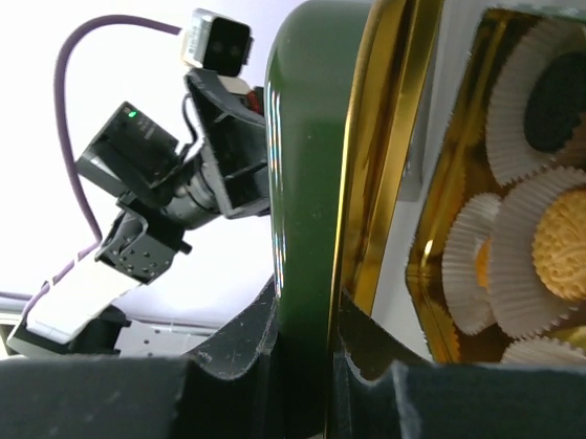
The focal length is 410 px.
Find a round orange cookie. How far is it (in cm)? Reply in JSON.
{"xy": [567, 256], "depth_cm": 17.6}
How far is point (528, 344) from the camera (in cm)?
17.9
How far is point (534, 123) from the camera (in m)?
0.20
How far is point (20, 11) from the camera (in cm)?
61.8
